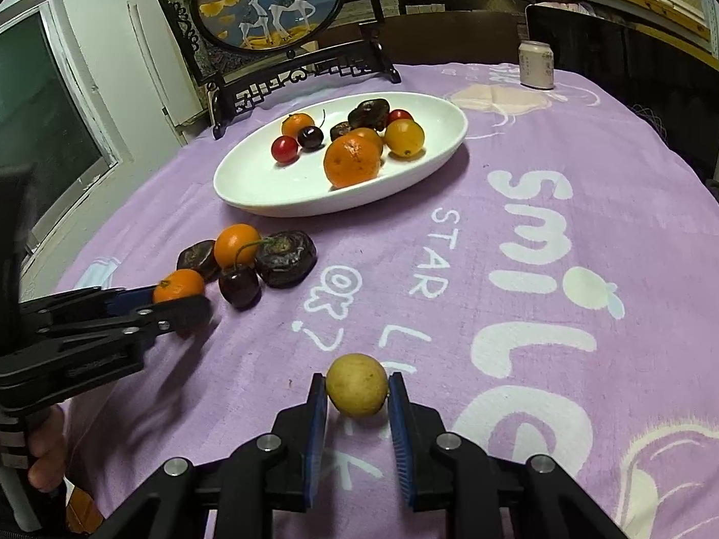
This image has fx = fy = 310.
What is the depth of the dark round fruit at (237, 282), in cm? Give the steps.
True size ≈ 2.7 cm
Edges: (232, 267), (247, 308)
Size in the image = √((247 − 232)² + (308 − 267)²) = 44 px
Distance = focal length × true size ÷ size in the image = 310 × 2.7 ÷ 44 = 19.0 cm
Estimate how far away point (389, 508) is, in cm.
10.4
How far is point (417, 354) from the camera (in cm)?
15.1
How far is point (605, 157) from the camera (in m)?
0.216
